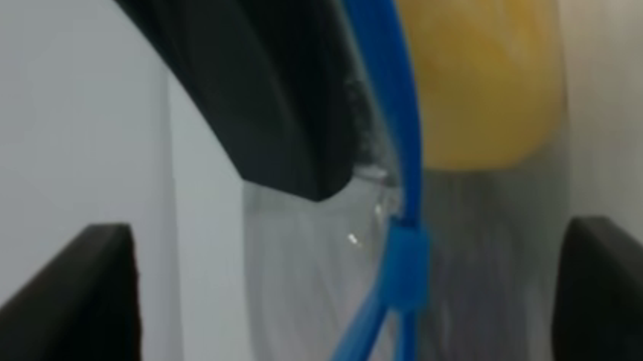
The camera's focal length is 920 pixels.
[request] How far must the arm move sideways so the gripper is aligned with the blue zipper strip?
[reply] Roughly 4 millimetres to the right for the blue zipper strip.
[request] Would the yellow fruit remain out ahead of the end effector after it moves 300 millimetres forward? Answer yes or no.
[reply] no
[request] Work out whether, in its camera frame, the gripper shifts up or down to point straight at the blue zipper strip.
[reply] Up, in the camera frame.
[request] How far is the blue zipper strip beyond where the jaws currently end, along the gripper axis?
[reply] Close to 6 millimetres.
[request] Need the left-right offset of the yellow fruit wrt the fingertips.
[reply] Should be 38 millimetres to the right.
